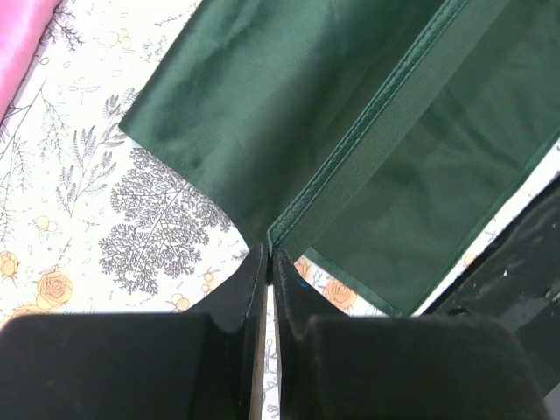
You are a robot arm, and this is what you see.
<question>Need depth of point (503, 32) from the camera.</question>
<answer>around 234 millimeters</answer>
<question>Point (534, 355) is less than 100 millimeters from camera, true? True or false?</question>
<answer>false</answer>
<question>How far from point (503, 32) is point (559, 164)?</question>
<answer>around 104 millimeters</answer>
<question>Could you estimate how far point (381, 227) is from the camera?</question>
<answer>around 257 millimeters</answer>
<question>How much distance separates the camera from point (219, 178)?</question>
<answer>around 247 millimeters</answer>
<question>Depth to point (360, 270), please.</question>
<answer>around 263 millimeters</answer>
<question>Let me know the depth of point (388, 178).</question>
<answer>around 250 millimeters</answer>
<question>From this vantage point, how far off is point (559, 164)?</question>
<answer>around 250 millimeters</answer>
